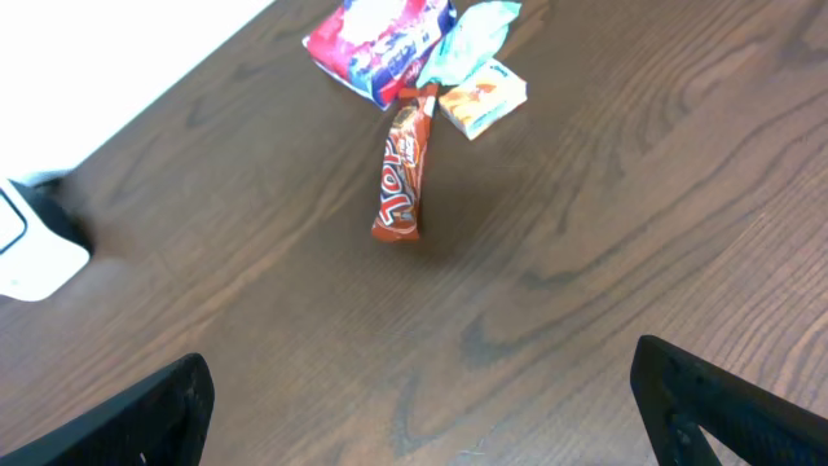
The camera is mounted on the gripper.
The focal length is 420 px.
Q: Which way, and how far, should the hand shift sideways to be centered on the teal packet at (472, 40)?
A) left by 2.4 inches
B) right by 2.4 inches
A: B
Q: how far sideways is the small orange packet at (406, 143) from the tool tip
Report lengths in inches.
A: left by 0.2 inches
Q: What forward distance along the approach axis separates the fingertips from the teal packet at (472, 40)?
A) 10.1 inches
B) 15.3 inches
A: B
